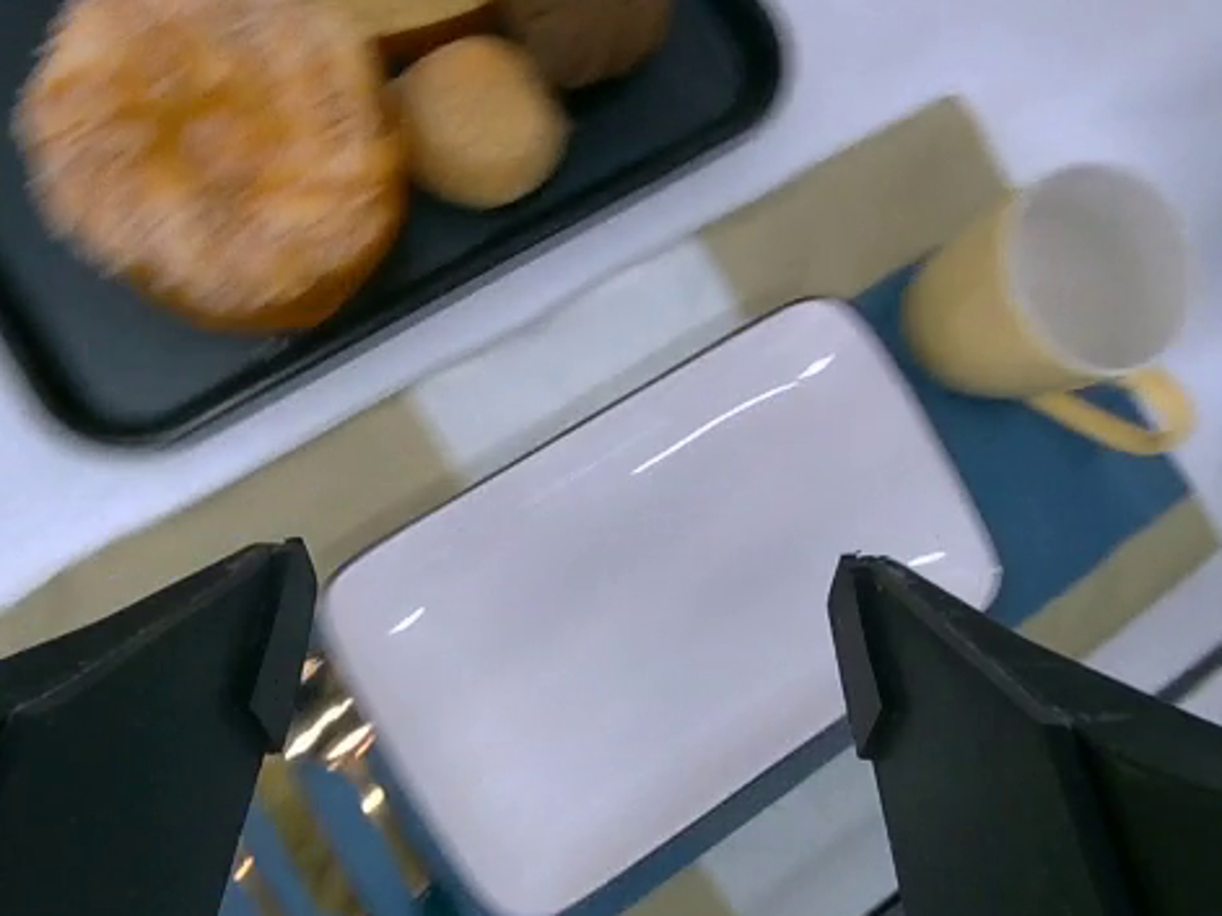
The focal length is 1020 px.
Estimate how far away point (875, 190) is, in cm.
45.8
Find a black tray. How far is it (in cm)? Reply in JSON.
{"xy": [647, 120], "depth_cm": 44.6}
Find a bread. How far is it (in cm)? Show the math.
Position in the image: (478, 120)
Endpoints: (439, 46), (515, 197)
Size in pixels = sqrt((515 - 439)**2 + (197 - 46)**2) = 169 px
True size ~ 6.4 cm
Depth = focal length * true size / size in pixels = 1020 * 6.4 / 169 = 38.6 cm
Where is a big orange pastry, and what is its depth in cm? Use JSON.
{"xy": [206, 141], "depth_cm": 33.4}
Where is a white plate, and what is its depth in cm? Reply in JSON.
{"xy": [660, 582], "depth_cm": 40.8}
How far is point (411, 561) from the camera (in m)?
0.381
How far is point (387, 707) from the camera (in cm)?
37.3
